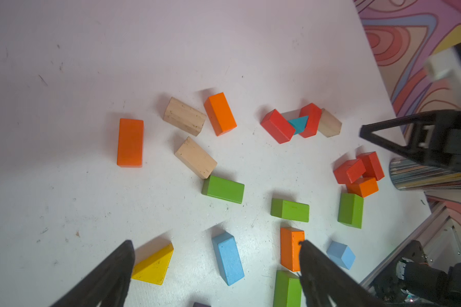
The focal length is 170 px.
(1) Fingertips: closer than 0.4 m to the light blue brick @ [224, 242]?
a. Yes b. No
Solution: a
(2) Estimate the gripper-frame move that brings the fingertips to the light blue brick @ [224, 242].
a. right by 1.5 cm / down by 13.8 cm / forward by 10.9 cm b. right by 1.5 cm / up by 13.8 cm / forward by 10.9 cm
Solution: a
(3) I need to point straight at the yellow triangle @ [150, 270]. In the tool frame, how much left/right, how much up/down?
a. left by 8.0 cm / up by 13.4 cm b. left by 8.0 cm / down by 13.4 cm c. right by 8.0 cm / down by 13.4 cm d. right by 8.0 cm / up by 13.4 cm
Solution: b
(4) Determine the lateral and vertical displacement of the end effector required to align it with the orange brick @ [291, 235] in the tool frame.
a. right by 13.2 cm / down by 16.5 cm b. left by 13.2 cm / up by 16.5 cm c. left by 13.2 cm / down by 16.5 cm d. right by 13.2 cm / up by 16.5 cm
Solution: a
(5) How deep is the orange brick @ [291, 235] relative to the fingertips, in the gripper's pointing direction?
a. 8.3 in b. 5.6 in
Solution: b
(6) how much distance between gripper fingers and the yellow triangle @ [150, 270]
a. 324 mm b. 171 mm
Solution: b
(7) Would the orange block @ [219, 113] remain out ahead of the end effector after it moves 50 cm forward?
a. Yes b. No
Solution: b
